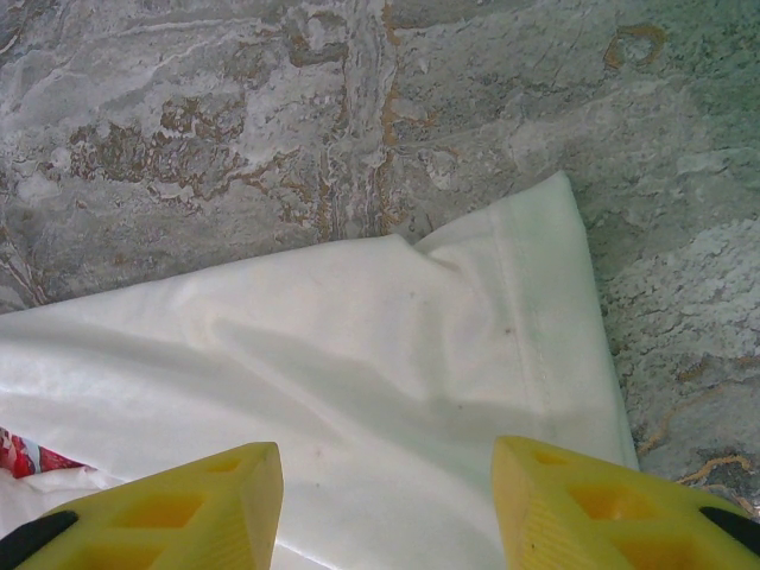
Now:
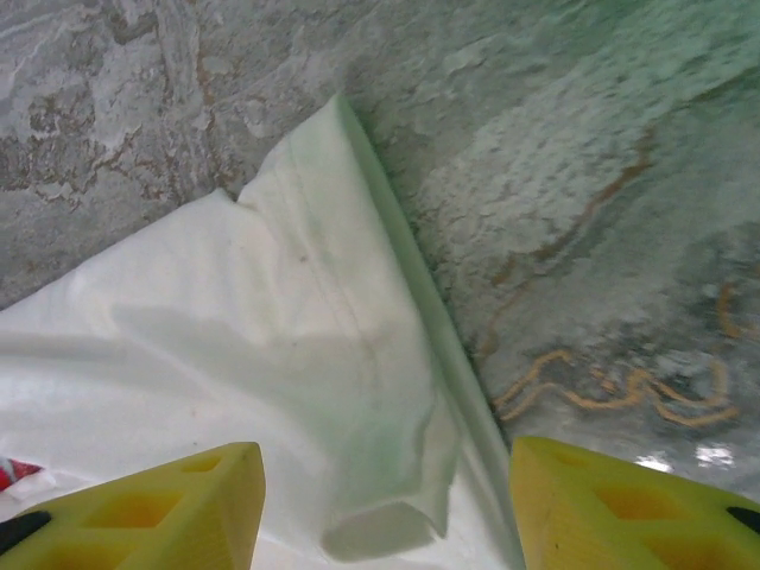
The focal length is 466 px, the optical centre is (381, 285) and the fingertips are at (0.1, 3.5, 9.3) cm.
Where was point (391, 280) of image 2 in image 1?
[600, 369]
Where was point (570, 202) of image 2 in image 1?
out of view
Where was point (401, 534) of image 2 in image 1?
out of view
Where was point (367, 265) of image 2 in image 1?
[579, 350]
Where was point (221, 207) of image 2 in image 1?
[401, 255]
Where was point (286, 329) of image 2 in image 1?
[455, 390]
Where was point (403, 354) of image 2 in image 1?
[591, 440]
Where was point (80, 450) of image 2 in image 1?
[151, 460]
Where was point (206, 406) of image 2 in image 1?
[333, 449]
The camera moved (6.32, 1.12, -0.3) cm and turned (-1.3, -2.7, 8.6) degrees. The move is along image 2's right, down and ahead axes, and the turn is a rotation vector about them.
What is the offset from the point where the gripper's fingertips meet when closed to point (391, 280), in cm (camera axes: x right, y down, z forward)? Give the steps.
Match in image 1: (600, 369)
Lens distortion: small
Without the rotation = (600, 369) rotated by (1.3, 2.7, -8.6) degrees = (636, 324)
Parallax in x = 636 - 391 = 245 px
Pixels from centre = 636 - 381 = 255 px
Depth = (focal length · move right - pixels from centre · move ahead) / parallax = (466 · 6.32 - 255 · (-0.3)) / 245 = (2945.12 - (-76.5)) / 245 = 3021.62 / 245 = 12.3 cm
Right of the camera = (x - centre x) · depth / focal length = (391 - 381) · 12.3 / 466 = 0.3 cm
Down from the camera = (y - centre y) · depth / focal length = (280 - 285) · 12.3 / 466 = -0.1 cm
From the fingertips = (right, down, depth) - fingertips = (0.3, -0.1, 12.3) - (0.1, 3.5, 9.3) = (0.2, -3.6, 3.0) cm
Between the fingers? no
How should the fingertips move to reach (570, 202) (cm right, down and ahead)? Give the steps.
Match in image 1: out of view, so can't triangulate
Depth by eye ≈ 11.8 cm
Right of the camera = (x - centre x) · depth / focal length = (570 - 381) · 11.8 / 466 = 4.8 cm
Down from the camera = (y - centre y) · depth / focal length = (202 - 285) · 11.8 / 466 = -2.1 cm
From the fingertips = (right, down, depth) - fingertips = (4.8, -2.1, 11.8) - (0.1, 3.5, 9.3) = (4.7, -5.6, 2.5) cm
Between the fingers? no
